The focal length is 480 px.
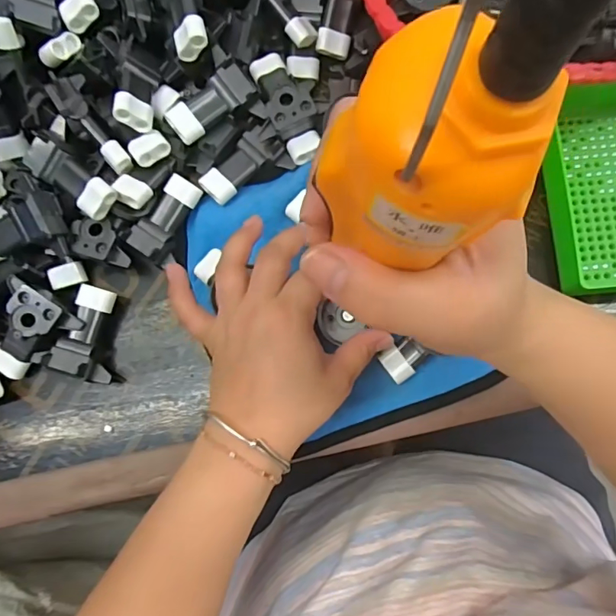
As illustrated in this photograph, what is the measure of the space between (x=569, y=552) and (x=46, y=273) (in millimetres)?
431

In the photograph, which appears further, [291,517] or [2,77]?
[291,517]

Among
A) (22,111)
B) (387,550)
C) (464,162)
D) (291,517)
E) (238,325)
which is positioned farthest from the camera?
(291,517)

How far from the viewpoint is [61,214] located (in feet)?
1.143

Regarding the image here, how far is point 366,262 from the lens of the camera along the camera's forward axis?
138mm

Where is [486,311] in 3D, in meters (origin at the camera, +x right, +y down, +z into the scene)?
(0.058, 0.001, 0.151)

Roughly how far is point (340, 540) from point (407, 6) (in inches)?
14.07

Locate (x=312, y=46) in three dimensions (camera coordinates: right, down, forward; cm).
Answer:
(0.5, -19.9, 36.9)

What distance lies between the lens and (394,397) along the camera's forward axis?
1.071 ft

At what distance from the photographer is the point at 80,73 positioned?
33.6 cm

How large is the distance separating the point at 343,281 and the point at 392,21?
0.214m

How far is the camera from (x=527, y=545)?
31.0 centimetres

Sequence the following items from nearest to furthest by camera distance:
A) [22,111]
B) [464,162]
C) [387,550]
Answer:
[464,162] → [387,550] → [22,111]

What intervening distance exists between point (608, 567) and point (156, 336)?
35.5cm

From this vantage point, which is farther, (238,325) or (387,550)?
(387,550)

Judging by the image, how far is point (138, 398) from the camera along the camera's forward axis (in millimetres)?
351

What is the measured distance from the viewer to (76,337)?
1.134 feet

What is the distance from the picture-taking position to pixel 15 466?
0.350 meters

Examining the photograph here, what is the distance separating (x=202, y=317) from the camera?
295 mm

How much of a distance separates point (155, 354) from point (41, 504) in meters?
0.126

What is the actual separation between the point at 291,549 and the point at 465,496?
136mm

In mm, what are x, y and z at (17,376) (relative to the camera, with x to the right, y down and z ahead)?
(-206, 49, 354)

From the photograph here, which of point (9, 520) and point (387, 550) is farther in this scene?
point (9, 520)
